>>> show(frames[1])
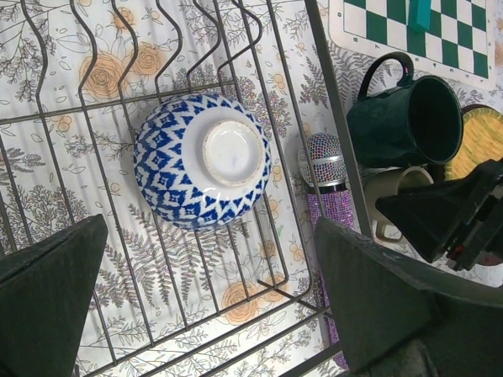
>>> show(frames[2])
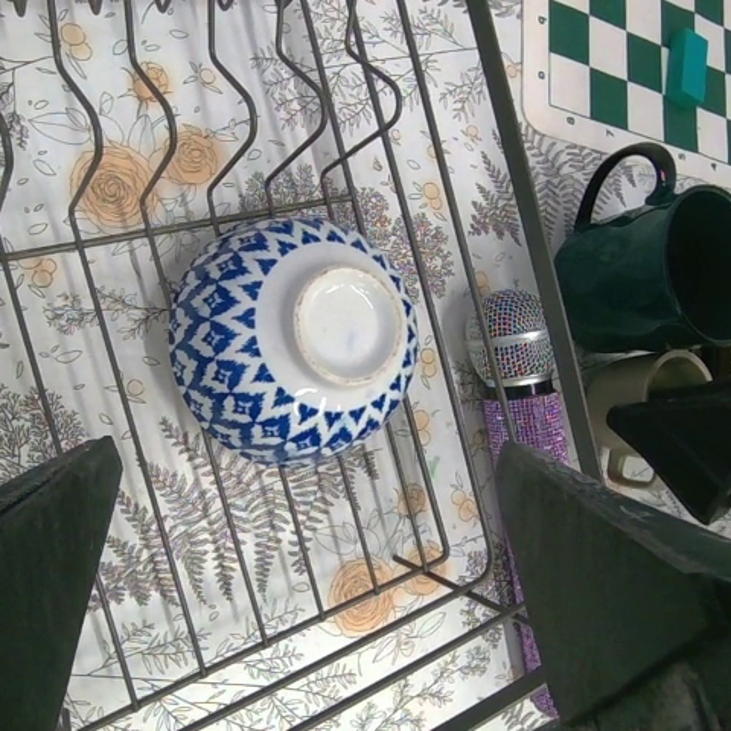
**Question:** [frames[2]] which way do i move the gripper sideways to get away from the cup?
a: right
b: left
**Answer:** b

